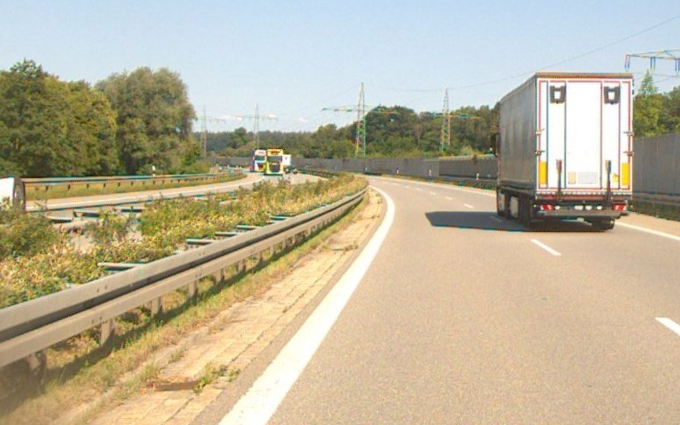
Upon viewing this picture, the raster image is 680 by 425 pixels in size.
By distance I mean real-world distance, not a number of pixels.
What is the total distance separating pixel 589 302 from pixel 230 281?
447 centimetres

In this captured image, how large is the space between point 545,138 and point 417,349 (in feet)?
77.3

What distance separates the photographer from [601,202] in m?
35.3

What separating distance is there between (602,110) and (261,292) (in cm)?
1889

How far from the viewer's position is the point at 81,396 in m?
9.41

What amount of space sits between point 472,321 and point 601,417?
591 cm

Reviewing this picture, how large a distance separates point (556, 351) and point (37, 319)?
5638mm

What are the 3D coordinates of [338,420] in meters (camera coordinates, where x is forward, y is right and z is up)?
(9.01, -0.01, -1.25)

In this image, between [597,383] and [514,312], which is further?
[514,312]

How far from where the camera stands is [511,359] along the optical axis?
11.8 metres

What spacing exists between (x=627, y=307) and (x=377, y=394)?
7054 millimetres

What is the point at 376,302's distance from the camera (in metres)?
17.0

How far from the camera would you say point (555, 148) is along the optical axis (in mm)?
35317

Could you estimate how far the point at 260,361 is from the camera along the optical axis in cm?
1173

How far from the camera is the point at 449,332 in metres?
13.9

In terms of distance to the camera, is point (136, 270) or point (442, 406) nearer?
point (442, 406)

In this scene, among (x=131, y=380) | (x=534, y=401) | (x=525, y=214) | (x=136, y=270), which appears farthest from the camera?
(x=525, y=214)

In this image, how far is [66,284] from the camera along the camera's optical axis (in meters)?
8.83

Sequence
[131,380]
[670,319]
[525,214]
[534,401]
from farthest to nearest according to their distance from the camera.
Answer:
[525,214] → [670,319] → [131,380] → [534,401]

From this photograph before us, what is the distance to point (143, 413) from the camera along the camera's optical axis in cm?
951

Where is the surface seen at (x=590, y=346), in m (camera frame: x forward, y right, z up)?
(12.59, 2.25, -1.16)

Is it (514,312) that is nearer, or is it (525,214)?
(514,312)

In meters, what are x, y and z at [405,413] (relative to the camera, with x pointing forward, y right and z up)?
(9.17, 0.43, -1.24)
